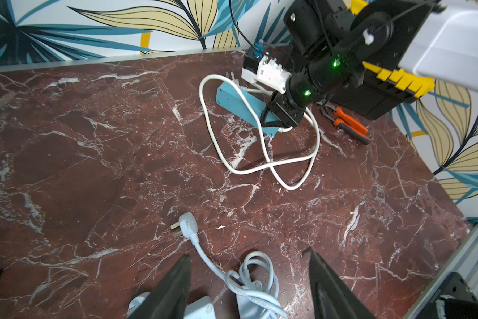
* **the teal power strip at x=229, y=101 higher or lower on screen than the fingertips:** higher
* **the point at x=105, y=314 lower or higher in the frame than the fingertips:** lower
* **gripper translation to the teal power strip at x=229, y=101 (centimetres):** 4.5 left, 1.3 up, 35.6 forward
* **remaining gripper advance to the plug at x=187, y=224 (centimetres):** 14.5
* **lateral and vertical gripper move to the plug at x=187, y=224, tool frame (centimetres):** 9.8 left, 12.4 down
